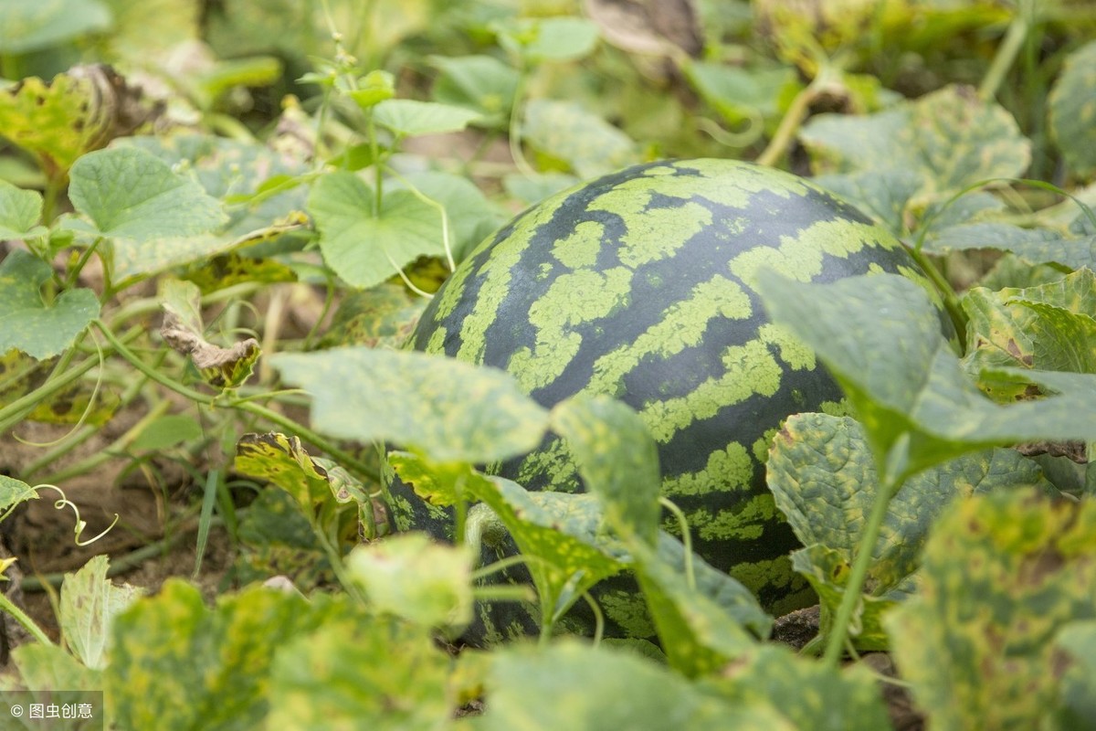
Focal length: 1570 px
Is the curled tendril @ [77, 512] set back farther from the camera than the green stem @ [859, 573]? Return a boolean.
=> true
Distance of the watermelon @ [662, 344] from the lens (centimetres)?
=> It's roughly 76.8 cm from the lens.
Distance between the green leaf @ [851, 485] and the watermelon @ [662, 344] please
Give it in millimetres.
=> About 115 mm.
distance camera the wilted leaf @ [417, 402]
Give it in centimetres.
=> The camera is 61.6 cm from the wilted leaf @ [417, 402].
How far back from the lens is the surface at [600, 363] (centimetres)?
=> Looks like 76.9 cm.
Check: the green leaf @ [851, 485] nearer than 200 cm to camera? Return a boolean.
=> true
